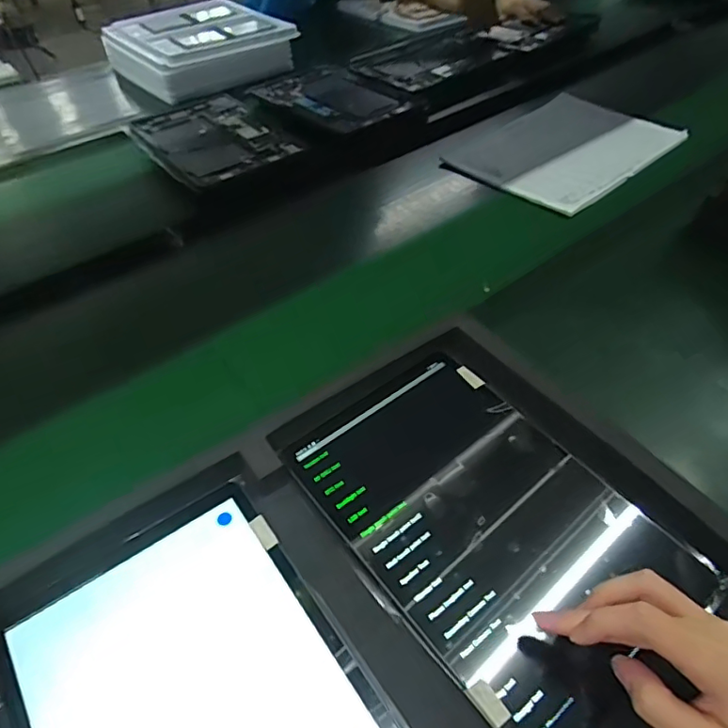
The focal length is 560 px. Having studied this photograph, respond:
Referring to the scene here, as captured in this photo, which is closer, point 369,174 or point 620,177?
point 620,177

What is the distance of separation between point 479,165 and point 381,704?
0.61m

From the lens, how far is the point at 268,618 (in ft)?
1.34

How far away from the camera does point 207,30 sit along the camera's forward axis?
97.6cm

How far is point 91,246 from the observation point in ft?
2.24

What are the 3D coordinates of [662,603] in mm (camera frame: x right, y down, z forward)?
(155, 125, 290)

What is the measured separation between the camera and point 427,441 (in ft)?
2.55

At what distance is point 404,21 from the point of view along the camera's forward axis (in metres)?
1.11

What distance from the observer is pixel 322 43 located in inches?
49.05

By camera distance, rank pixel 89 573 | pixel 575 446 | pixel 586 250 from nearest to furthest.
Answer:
pixel 89 573 → pixel 575 446 → pixel 586 250

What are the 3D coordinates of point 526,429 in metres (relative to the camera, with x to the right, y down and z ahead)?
(0.123, 0.050, 0.422)

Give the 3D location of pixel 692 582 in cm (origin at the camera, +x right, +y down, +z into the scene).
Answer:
(20.6, 13.7, 34.9)

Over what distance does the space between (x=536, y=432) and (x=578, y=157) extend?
0.45 m

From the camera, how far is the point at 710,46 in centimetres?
92.2

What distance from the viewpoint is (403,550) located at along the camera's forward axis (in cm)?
36.3

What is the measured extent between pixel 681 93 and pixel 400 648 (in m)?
0.93

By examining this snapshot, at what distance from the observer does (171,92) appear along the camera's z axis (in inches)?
35.15

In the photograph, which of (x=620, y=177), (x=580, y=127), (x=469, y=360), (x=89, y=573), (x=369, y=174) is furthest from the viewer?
(x=369, y=174)

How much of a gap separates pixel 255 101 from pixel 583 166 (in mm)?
492

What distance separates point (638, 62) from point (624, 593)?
1.06 m

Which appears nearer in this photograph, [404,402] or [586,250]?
[586,250]

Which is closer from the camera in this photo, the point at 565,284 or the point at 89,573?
the point at 89,573

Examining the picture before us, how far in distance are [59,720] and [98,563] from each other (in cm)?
9.8
